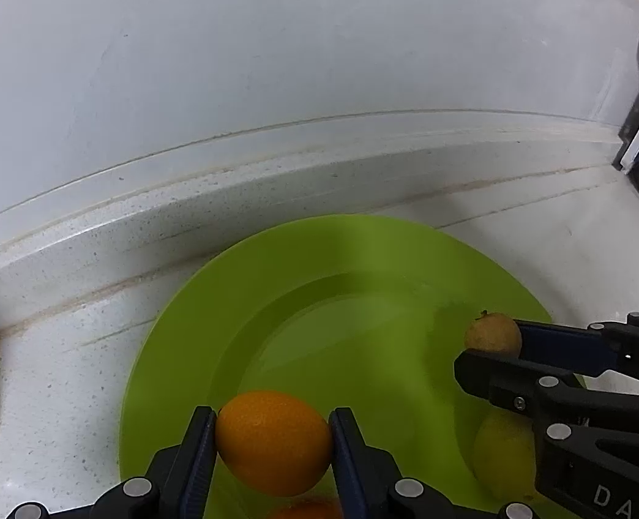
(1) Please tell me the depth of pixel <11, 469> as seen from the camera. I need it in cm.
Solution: It's 11 centimetres away.
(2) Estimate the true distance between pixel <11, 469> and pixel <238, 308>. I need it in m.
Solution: It's about 0.14 metres.
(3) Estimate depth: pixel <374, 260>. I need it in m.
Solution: It's about 0.20 metres away.
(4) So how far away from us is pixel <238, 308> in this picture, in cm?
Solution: Looks like 16 centimetres.
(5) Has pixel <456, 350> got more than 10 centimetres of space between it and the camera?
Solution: Yep
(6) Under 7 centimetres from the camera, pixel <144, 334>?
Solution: Nope
